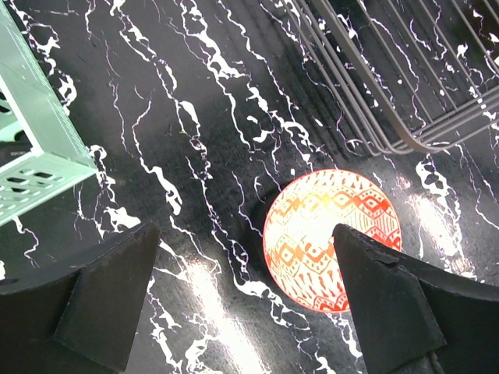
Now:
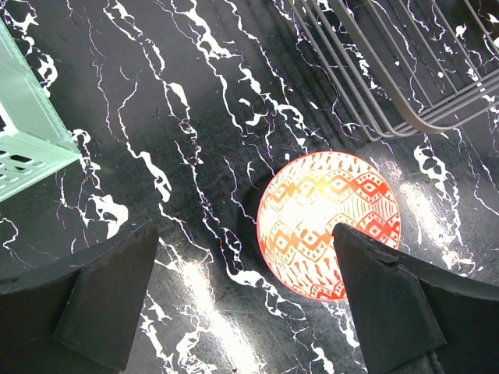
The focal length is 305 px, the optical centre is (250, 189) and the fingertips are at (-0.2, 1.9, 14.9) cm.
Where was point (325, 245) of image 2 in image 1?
[329, 258]
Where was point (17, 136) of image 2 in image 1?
[42, 156]
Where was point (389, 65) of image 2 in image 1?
[392, 83]
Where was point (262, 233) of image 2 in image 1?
[268, 246]
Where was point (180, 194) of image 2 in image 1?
[190, 207]
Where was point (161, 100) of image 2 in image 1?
[172, 118]
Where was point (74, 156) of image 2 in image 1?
[91, 170]
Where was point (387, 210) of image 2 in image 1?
[389, 226]
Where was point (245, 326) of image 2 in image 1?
[251, 334]
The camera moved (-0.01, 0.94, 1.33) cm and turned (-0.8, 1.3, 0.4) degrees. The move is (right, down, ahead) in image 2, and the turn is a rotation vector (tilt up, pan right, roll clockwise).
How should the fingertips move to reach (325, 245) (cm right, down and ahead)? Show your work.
Match in image 1: (329, 258)
Lens distortion: small
Corrected for the turn = (329, 258) rotated by (0.8, -1.3, -0.4) degrees = (322, 253)
Disparity in y = 253 - 245 = 8 px, too small to triangulate
Depth ~ 26.5 cm
Right of the camera = (x - centre x) * depth / focal length = (325 - 250) * 26.5 / 305 = 6.5 cm
Down from the camera = (y - centre y) * depth / focal length = (245 - 189) * 26.5 / 305 = 4.9 cm
From the fingertips = (right, down, depth) - fingertips = (6.5, 4.9, 26.5) - (-0.2, 1.9, 14.9) = (6.7, 3.0, 11.6) cm
Would closing now pinch that exact spot? no
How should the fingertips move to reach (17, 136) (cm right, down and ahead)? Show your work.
Match in image 1: (42, 156)
Lens distortion: small
Corrected for the turn = (42, 156) rotated by (0.8, -1.3, -0.4) degrees = (31, 153)
Disparity in y = 153 - 136 = 17 px
Pixels from centre = 153 - 189 = -36 px
Depth = (focal length * move down - pixels from centre * move ahead) / disparity = (305 * 0.94 - (-36) * 1.33) / 17 = (286.7 - (-47.88)) / 17 = 334.58 / 17 = 19.7 cm
Right of the camera ~ -15.3 cm
Down from the camera ~ -3.5 cm
From the fingertips = (right, down, depth) - fingertips = (-15.3, -3.5, 19.7) - (-0.2, 1.9, 14.9) = (-15.1, -5.4, 4.8) cm
Would closing now pinch that exact spot? no
